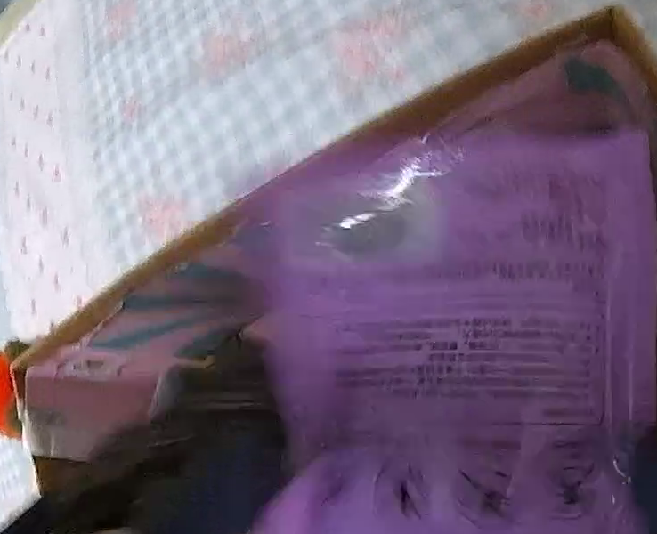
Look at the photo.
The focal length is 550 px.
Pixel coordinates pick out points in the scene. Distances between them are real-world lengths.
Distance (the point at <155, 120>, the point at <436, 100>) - 0.270 m
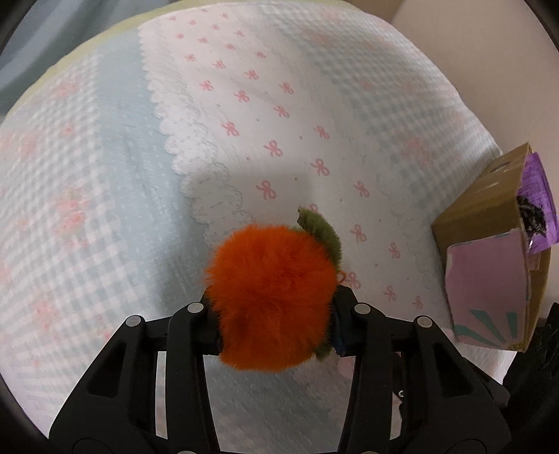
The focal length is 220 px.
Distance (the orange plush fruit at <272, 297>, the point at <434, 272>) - 0.178 m
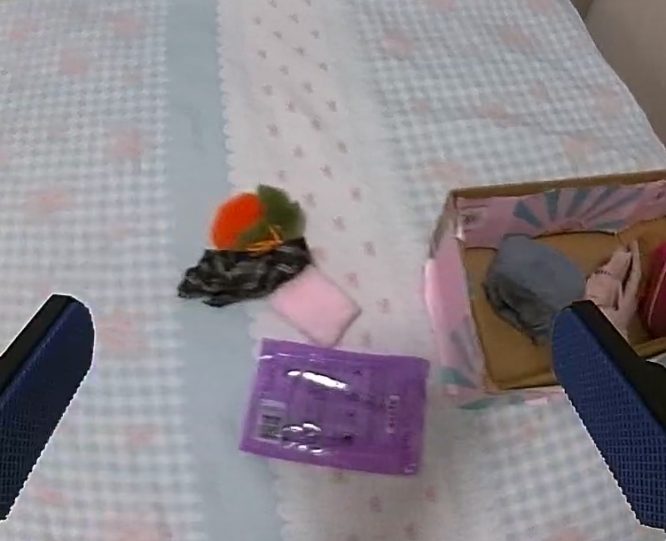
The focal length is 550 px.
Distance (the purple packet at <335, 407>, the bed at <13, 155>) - 0.454 m
